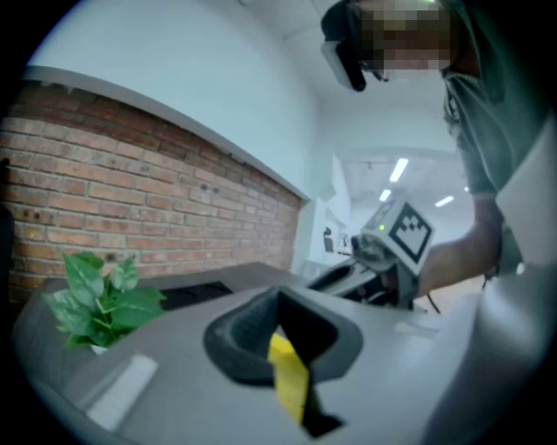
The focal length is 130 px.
**Question:** i need the depth for the surface at x=309, y=119
Reply in plain English.
**Answer:** In this image, the depth of the surface at x=309, y=119 is roughly 1.3 m.

**Question:** the surface at x=270, y=119 further than 0.5 m from cam
**Answer:** yes

**Question:** Work out how far the surface at x=291, y=152 is from the surface at x=270, y=119. Reply in plain English.
**Answer:** A straight line from the surface at x=291, y=152 to the surface at x=270, y=119 would be 0.3 m long.

**Question:** Please compare the surface at x=289, y=200 and the surface at x=181, y=231 and say which is nearer to the camera. Reply in plain English.
**Answer:** Comparing the surface at x=289, y=200 and the surface at x=181, y=231, the smaller distance from the camera belongs to the surface at x=181, y=231.

**Question:** Work out how far the surface at x=379, y=166 is from the camera's viewpoint. Reply in plain English.
**Answer:** The surface at x=379, y=166 has a depth from the camera of 3.0 m.

